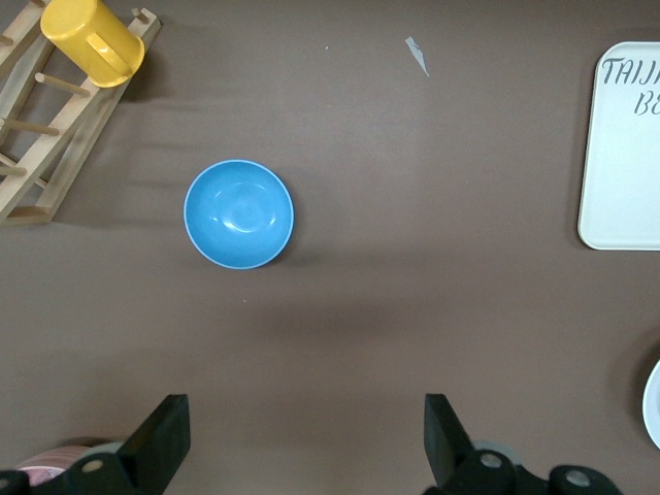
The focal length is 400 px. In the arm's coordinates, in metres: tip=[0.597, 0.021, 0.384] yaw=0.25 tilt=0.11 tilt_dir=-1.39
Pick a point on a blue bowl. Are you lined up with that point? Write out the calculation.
Blue bowl: pixel (237, 206)
Spot straight below the gripper: (328, 241)
Offset right in the picture ≈ -0.118 m
Offset up in the picture ≈ 0.051 m
Picture right, in the arm's axes = (cos(yaw), sin(yaw)) = (cos(0.25), sin(0.25)) = (0.969, 0.247)
Picture up, in the arm's axes = (-sin(yaw), cos(yaw)) = (-0.247, 0.969)
Move = offset right × picture right + offset up × picture up = -0.118 × (0.969, 0.247) + 0.051 × (-0.247, 0.969) = (-0.127, 0.020) m
New position = tip + move = (0.597, 0.021) + (-0.127, 0.020) = (0.470, 0.041) m
Length of the move = √((-0.127)² + 0.020²) = 0.129 m
Lined up (within 0.02 m)? 0.129 ≥ 0.02, so no
